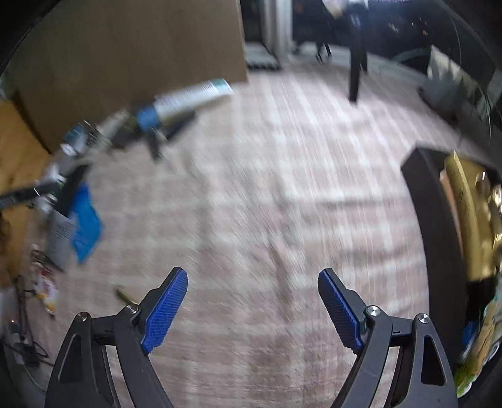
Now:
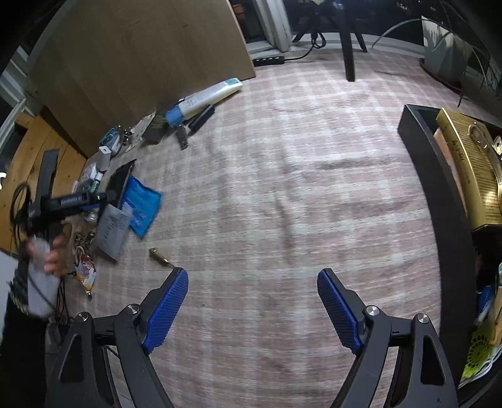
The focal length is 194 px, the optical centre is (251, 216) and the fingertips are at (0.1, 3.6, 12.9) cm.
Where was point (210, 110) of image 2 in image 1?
[191, 116]
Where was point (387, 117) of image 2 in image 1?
[390, 151]
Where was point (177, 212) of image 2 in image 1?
[146, 243]
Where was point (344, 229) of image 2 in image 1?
[345, 278]
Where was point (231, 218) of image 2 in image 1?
[213, 260]
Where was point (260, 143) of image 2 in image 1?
[251, 168]
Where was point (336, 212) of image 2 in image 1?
[337, 259]
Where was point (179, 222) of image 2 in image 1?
[149, 257]
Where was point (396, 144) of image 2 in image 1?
[398, 183]
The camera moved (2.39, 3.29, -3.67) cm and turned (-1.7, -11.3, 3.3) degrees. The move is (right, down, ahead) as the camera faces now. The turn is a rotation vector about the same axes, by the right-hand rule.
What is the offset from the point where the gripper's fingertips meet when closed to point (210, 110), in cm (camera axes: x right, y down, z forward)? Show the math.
Same point in image 1: (191, 116)
Lens distortion: too large to triangulate
Estimated depth ≈ 27.4 cm
Right of the camera ≈ -6.6 cm
Down from the camera ≈ -17.1 cm
From the fingertips = (right, down, depth) - fingertips = (-6.6, -17.1, 27.4) - (0.1, 3.6, 12.9) = (-6.7, -20.7, 14.5) cm
Between the fingers? no
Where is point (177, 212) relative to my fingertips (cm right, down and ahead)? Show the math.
Same point in image 1: (146, 243)
Lens distortion: too large to triangulate
Estimated depth ≈ 23.3 cm
Right of the camera ≈ -9.4 cm
Down from the camera ≈ -0.5 cm
From the fingertips = (right, down, depth) - fingertips = (-9.4, -0.5, 23.3) - (0.1, 3.6, 12.9) = (-9.5, -4.1, 10.4) cm
Between the fingers? no
